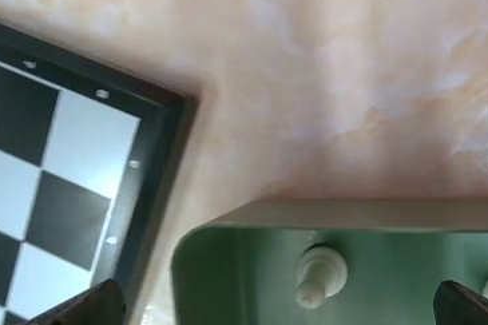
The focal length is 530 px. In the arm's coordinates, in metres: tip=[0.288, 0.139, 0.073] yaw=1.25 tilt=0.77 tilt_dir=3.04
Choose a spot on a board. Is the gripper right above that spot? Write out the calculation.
Board: at (35, 203)
Going straight down, the gripper lands at: (310, 257)
Offset right in the picture ≈ -0.108 m
Offset up in the picture ≈ 0.020 m
Picture right, in the arm's axes = (cos(yaw), sin(yaw)) = (cos(1.25), sin(1.25)) = (0.315, 0.949)
Picture up, in the arm's axes = (-sin(yaw), cos(yaw)) = (-0.949, 0.315)
Move = offset right · picture right + offset up · picture up = -0.108 · (0.315, 0.949) + 0.020 · (-0.949, 0.315) = (-0.053, -0.096) m
Goal = tip + move = (0.288, 0.139) + (-0.053, -0.096) = (0.235, 0.043) m
Distance to move = √((-0.053)² + (-0.096)²) = 0.110 m
Lined up (within 0.02 m)? 0.110 ≥ 0.02, so no
